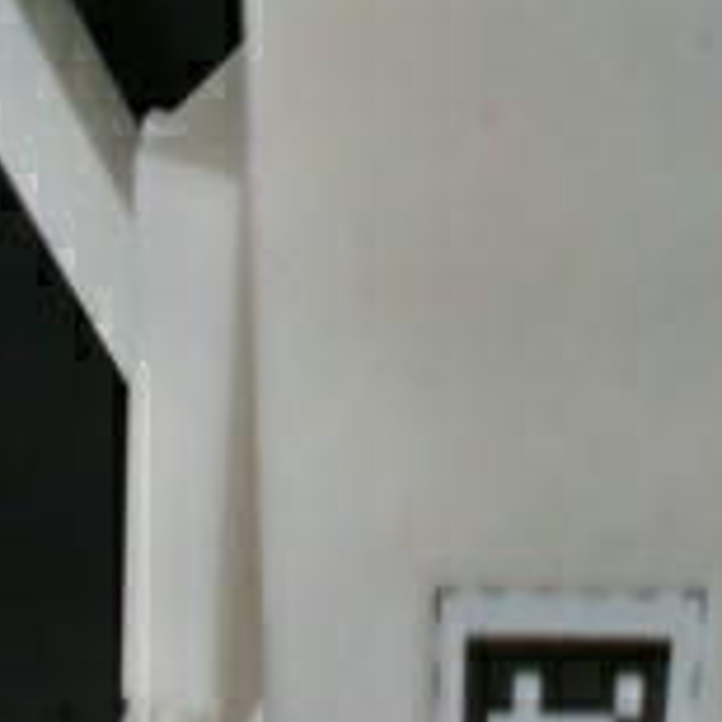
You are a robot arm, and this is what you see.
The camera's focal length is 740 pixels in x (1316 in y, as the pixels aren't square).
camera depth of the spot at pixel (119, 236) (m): 0.205
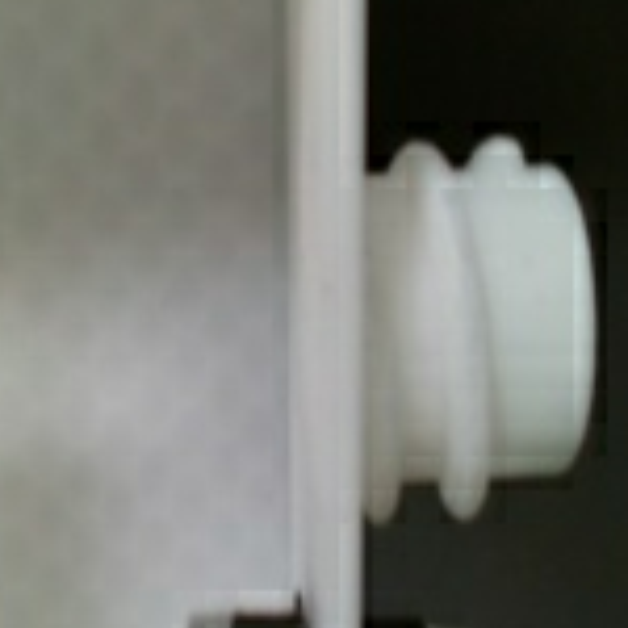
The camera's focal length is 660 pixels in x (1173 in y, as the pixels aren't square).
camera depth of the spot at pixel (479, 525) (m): 0.113
